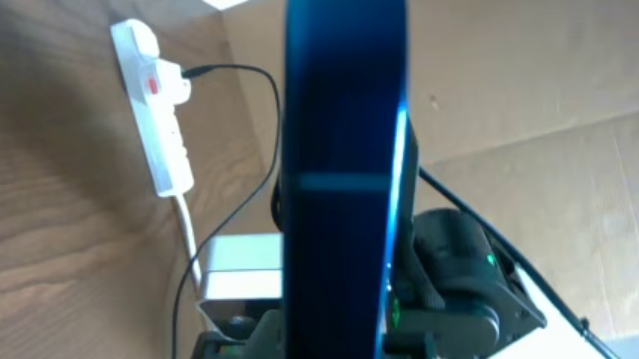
**Estimate depth: the point at <605, 41>.**
Approximately 87.7 cm.

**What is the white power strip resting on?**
A brown wood-look surface.

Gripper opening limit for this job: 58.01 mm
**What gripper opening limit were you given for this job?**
58.01 mm

**Please tell me the depth of the point at <293, 137> as seen from the camera.**
Approximately 5.0 cm.

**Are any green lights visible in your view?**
Yes, small green ones.

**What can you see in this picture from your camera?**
A tall, dark, glossy object fills the middle of a tilted view, with a white power strip on a wood-look surface to the left, black cables, and black machine parts with small green lights in front of a tan background.

**Distance from the point at <185, 74> to the point at <220, 95>?**
Approximately 28.4 cm.

